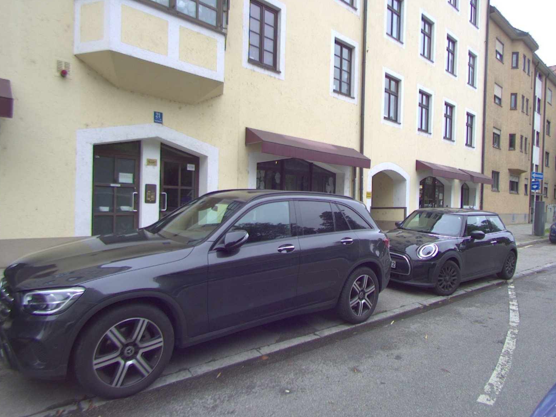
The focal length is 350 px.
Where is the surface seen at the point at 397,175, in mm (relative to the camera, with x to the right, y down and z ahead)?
(5363, -1421, 15682)

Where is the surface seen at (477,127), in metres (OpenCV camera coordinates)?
(11.78, -4.57, 20.44)

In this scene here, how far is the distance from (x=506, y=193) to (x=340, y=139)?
17.8m

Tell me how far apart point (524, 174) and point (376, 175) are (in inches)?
672

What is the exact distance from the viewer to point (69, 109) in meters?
7.04

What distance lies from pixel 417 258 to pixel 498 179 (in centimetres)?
2191

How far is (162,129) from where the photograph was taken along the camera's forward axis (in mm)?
8302

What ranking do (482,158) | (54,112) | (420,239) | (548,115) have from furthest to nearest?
(548,115), (482,158), (54,112), (420,239)

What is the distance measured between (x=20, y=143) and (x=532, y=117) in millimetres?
30957

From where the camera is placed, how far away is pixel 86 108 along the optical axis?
726 cm

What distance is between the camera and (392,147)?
48.2 feet

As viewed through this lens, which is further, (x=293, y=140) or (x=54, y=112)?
(x=293, y=140)

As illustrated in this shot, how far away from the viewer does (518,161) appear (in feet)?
79.6

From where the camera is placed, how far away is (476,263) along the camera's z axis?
6478 mm

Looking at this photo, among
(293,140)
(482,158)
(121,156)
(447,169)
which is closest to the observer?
(121,156)

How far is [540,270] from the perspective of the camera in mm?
8214

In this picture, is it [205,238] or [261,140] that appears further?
[261,140]

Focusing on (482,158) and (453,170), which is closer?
(453,170)

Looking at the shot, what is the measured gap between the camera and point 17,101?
257 inches

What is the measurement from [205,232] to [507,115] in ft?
87.4

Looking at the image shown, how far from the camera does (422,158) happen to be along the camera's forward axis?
643 inches

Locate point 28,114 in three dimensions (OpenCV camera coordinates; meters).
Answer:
(-4.61, -1.67, 6.63)

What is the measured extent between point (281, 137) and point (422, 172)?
9066 millimetres
